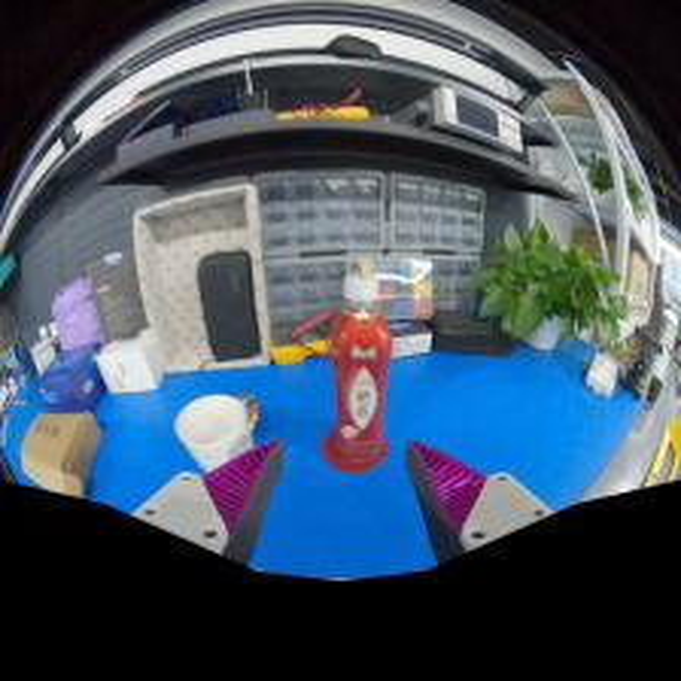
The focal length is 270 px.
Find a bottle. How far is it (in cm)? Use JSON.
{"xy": [360, 354], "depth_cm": 24.2}
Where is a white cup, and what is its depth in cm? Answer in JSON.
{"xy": [217, 430], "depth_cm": 31.3}
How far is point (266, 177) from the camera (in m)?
0.45
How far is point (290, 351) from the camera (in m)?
0.51
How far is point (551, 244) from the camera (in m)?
0.41
